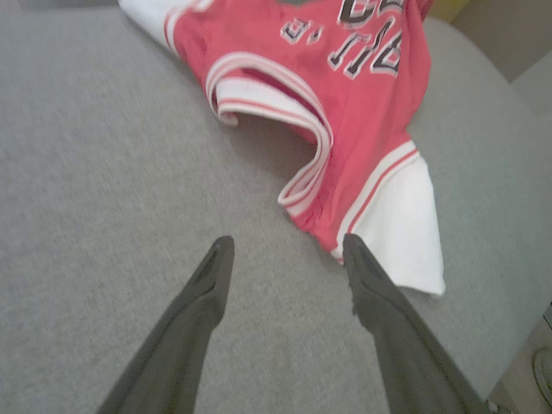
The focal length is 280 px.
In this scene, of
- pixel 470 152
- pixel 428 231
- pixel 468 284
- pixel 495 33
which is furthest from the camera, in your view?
pixel 495 33

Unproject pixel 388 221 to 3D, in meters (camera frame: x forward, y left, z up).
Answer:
(0.224, -0.091, -0.012)

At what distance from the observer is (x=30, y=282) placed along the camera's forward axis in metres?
0.15

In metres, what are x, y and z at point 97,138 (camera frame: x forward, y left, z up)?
(0.199, 0.124, 0.048)

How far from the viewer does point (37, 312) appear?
0.14 metres

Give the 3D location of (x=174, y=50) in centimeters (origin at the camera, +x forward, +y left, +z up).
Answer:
(23.4, 8.2, 12.7)

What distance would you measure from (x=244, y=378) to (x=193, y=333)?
0.11m

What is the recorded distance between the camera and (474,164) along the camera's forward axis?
0.34 m

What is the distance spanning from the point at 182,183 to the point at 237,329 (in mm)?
105

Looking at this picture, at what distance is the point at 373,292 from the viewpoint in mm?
74

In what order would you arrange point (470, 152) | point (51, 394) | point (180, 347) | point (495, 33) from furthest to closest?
point (495, 33)
point (470, 152)
point (51, 394)
point (180, 347)

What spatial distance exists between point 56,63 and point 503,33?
91.0cm

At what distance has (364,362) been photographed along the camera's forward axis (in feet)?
0.62

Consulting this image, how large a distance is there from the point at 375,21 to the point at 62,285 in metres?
0.35

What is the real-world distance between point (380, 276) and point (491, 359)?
0.845ft

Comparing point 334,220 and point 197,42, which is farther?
point 197,42

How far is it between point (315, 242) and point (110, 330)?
0.460ft

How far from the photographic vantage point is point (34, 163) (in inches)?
7.03

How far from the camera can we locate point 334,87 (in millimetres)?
244

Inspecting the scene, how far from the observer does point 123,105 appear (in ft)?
0.72

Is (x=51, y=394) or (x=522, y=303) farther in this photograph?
(x=522, y=303)

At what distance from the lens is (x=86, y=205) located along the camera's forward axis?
0.17 m

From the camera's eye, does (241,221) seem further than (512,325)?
No
